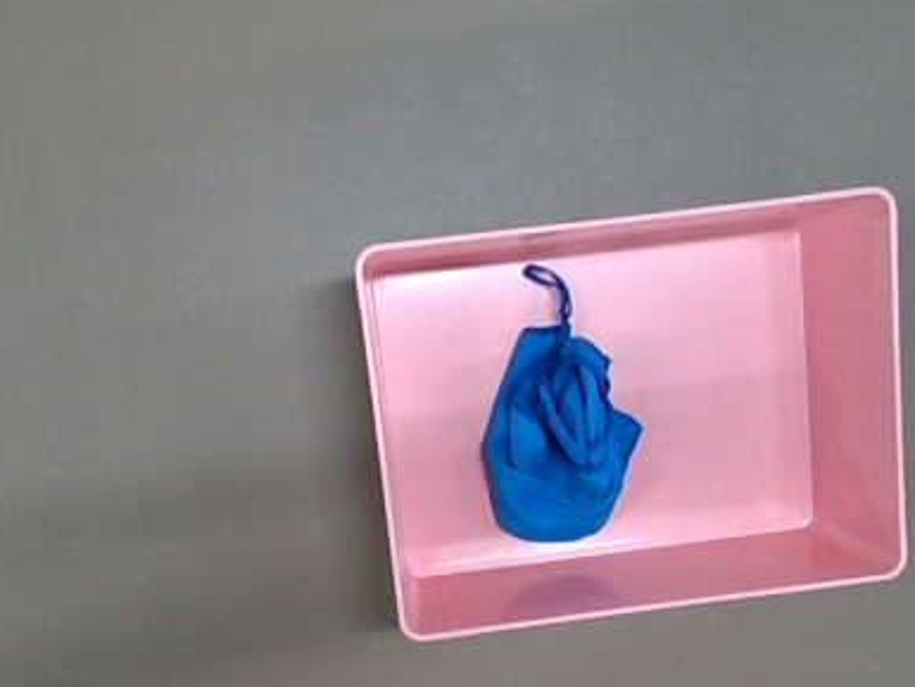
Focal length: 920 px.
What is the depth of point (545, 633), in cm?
67.8
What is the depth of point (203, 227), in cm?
61.9
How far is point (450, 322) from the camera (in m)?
0.64
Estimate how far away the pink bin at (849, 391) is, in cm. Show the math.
Real span ~ 33.4 cm
Edges: (379, 446), (898, 384)
Span in pixels = sqrt((898 - 379)**2 + (446 - 384)**2) = 523 px
Depth = focal length * real span / span in pixels = 920 * 33.4 / 523 = 58.8 cm
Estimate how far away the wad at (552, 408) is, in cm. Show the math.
Real span ~ 10.0 cm
Edges: (496, 395), (640, 429)
Span in pixels = sqrt((640 - 496)**2 + (429 - 395)**2) = 148 px
Depth = focal length * real span / span in pixels = 920 * 10.0 / 148 = 62.2 cm
